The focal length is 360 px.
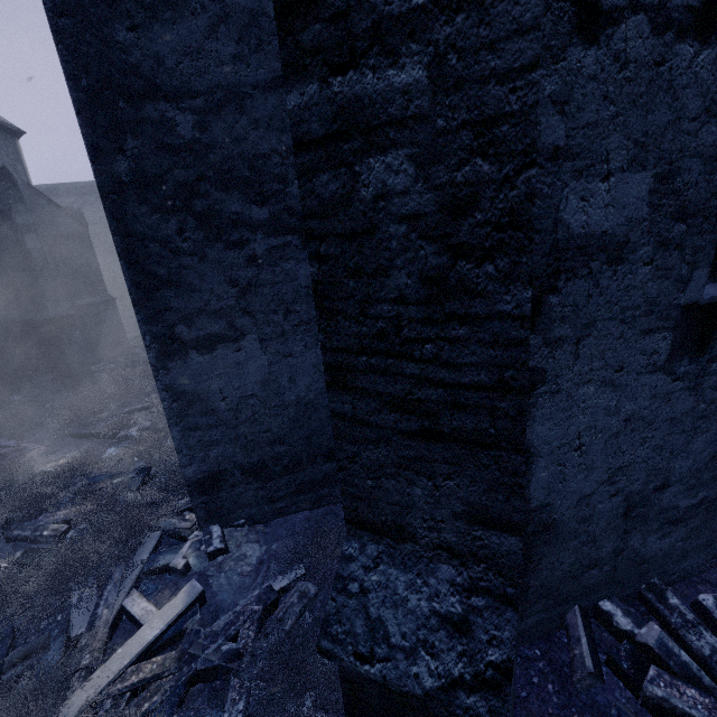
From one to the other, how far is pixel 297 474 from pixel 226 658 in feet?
6.44

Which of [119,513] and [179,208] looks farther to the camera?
[119,513]

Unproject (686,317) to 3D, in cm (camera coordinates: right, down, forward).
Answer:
(231, -29, 252)

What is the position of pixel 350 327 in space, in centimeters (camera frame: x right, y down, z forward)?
(-3, -9, 110)

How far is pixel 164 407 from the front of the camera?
4.05m

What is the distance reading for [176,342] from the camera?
391 cm

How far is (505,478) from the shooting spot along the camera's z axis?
39.9 inches

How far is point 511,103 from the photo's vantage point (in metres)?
0.76

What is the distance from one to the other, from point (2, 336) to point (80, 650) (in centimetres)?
980

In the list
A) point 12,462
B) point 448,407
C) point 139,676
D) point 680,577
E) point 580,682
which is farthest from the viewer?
point 12,462

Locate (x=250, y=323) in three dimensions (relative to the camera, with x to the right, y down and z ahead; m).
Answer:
(-1.22, -0.40, 4.05)

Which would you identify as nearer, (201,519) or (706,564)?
(706,564)

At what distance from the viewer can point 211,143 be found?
3.52m

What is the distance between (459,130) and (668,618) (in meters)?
4.28

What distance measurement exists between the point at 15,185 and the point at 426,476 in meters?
15.1

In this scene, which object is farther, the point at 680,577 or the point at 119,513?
the point at 119,513

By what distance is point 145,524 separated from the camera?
457 cm

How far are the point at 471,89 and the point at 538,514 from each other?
2818mm

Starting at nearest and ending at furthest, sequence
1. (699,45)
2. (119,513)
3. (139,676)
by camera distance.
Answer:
(699,45) → (139,676) → (119,513)

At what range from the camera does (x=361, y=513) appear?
130 cm

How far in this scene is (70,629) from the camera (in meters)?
3.51

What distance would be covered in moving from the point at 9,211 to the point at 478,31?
12209mm

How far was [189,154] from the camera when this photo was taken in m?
3.50
